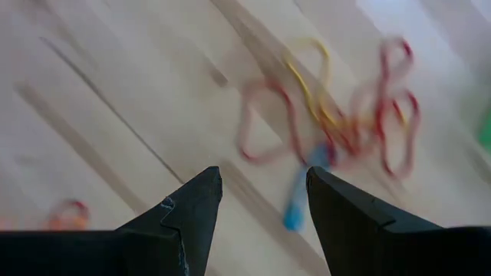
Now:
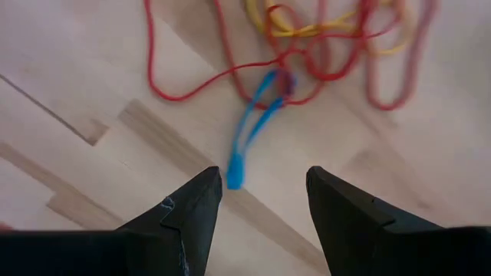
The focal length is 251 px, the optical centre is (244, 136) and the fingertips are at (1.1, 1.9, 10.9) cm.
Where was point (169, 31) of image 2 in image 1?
[258, 117]
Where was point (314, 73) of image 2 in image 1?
[349, 149]
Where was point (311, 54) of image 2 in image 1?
[347, 136]
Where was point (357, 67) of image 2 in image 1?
[375, 145]
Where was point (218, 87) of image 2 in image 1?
[285, 155]
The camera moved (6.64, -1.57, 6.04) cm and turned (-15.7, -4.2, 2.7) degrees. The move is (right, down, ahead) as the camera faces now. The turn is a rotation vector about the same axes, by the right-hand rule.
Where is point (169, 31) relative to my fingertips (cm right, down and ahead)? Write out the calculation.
Same point in image 1: (258, 117)
Lens distortion: small
Without the rotation = (258, 117) rotated by (15.7, 4.2, -2.7) degrees = (275, 43)
Shift in x = 275 - 169 = 106 px
Pixels from centre = 275 - 244 = 31 px
Depth = (focal length * move right - pixels from centre * move ahead) / shift = (251 * 6.64 - 31 * 6.04) / 106 = (1666.64 - 187.24) / 106 = 1479.4 / 106 = 14.0 cm
Right of the camera = (x - centre x) * depth / focal length = (169 - 244) * 14.0 / 251 = -4.2 cm
Down from the camera = (y - centre y) * depth / focal length = (31 - 136) * 14.0 / 251 = -5.9 cm
Offset = (right, down, depth) - fingertips = (-4.2, -5.9, 14.0) - (1.1, 1.9, 10.9) = (-5.3, -7.8, 3.1) cm
Would the fingertips close on that exact spot? no
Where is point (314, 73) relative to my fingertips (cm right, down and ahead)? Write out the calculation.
Same point in image 1: (349, 149)
Lens distortion: small
Without the rotation = (349, 149) rotated by (15.7, 4.2, -2.7) degrees = (374, 73)
Shift in x = 374 - 314 = 60 px
Pixels from centre = 374 - 244 = 130 px
Depth = (focal length * move right - pixels from centre * move ahead) / shift = (251 * 6.64 - 130 * 6.04) / 60 = (1666.64 - 785.2) / 60 = 881.44 / 60 = 14.7 cm
Right of the camera = (x - centre x) * depth / focal length = (314 - 244) * 14.7 / 251 = 4.1 cm
Down from the camera = (y - centre y) * depth / focal length = (73 - 136) * 14.7 / 251 = -3.7 cm
Offset = (right, down, depth) - fingertips = (4.1, -3.7, 14.7) - (1.1, 1.9, 10.9) = (3.0, -5.6, 3.8) cm
Would the fingertips close on that exact spot? no
